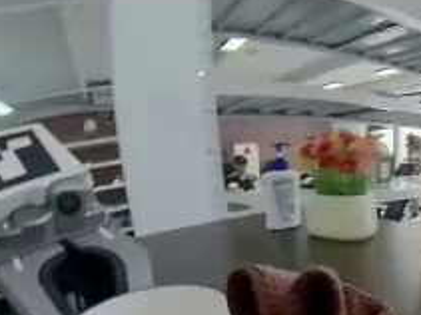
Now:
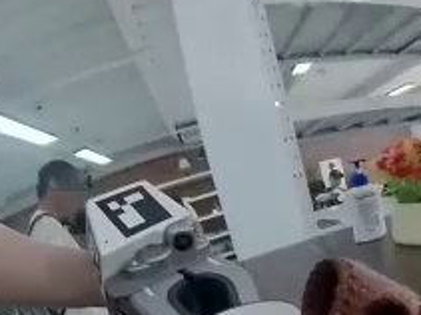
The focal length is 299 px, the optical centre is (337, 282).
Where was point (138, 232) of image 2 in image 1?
[15, 185]
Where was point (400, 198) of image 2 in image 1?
[319, 189]
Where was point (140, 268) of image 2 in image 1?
[12, 233]
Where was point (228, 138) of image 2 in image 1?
[144, 103]
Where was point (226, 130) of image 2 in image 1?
[143, 94]
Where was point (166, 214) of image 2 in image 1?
[54, 167]
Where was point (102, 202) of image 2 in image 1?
out of view
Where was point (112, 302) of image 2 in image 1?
out of view
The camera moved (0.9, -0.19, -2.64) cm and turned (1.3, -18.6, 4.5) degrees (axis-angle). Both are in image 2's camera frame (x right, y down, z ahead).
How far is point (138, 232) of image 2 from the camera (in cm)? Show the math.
Match in image 1: (15, 185)
Lens distortion: too large to triangulate
Depth by eye ≈ 22.5 cm
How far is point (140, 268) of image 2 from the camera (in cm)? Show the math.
Match in image 1: (12, 233)
Lens distortion: too large to triangulate
Depth by eye ≈ 22.7 cm
